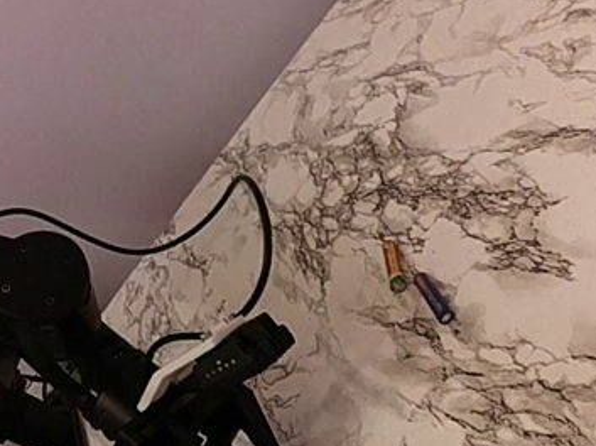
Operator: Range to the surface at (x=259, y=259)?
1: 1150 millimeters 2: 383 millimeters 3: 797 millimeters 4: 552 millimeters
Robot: 4
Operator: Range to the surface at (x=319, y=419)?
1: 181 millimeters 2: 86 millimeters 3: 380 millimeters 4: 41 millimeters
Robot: 3
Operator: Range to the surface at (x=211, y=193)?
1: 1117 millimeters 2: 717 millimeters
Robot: 2
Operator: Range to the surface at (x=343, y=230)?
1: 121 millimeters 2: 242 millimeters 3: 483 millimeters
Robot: 3
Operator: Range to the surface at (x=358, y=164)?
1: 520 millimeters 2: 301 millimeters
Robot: 1
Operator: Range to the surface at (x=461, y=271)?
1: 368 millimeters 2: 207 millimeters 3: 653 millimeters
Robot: 1
